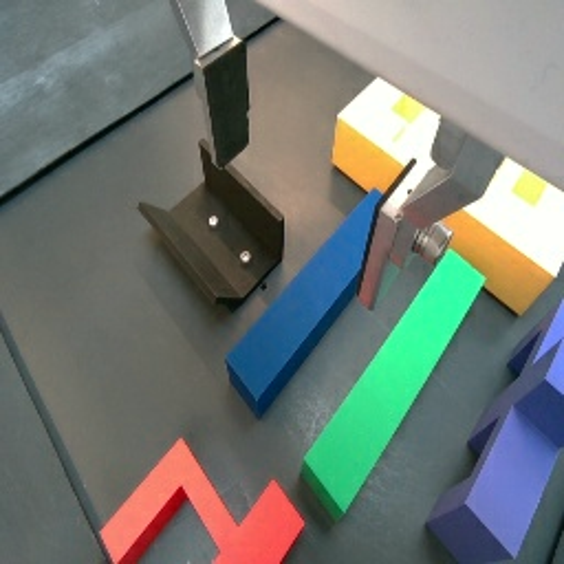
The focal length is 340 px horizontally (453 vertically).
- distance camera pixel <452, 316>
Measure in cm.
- 28.5cm
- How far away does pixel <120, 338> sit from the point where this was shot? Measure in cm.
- 31.6cm
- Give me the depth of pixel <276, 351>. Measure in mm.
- 271mm
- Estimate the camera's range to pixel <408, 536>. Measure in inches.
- 9.8in
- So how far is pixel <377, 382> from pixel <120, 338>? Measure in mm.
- 229mm
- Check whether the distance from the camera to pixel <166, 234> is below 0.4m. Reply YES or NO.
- YES
